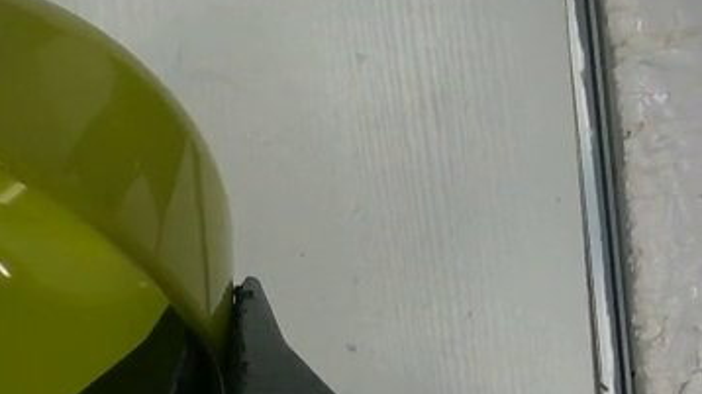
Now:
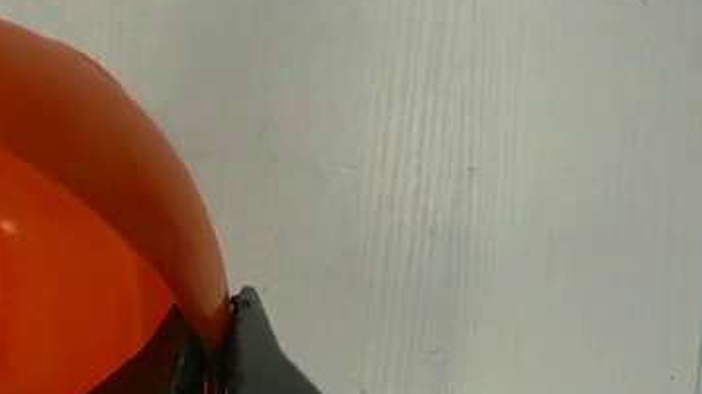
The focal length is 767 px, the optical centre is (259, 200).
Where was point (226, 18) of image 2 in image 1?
out of view
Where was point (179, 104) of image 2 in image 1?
hidden
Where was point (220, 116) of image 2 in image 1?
[143, 49]
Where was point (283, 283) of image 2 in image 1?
[220, 177]
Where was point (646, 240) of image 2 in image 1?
[516, 88]
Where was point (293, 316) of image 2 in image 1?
[233, 203]
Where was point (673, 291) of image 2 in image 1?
[547, 126]
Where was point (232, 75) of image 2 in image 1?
[146, 13]
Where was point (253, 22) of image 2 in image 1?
out of view
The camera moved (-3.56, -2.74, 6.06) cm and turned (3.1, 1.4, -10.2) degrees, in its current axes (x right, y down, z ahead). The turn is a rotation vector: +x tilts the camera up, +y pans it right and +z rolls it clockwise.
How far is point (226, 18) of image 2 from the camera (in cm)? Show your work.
Match in image 1: out of view, so can't triangulate
Estimated depth ~ 29.3 cm
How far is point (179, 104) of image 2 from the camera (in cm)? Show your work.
Match in image 1: hidden, so can't triangulate
Estimated depth ~ 29.4 cm
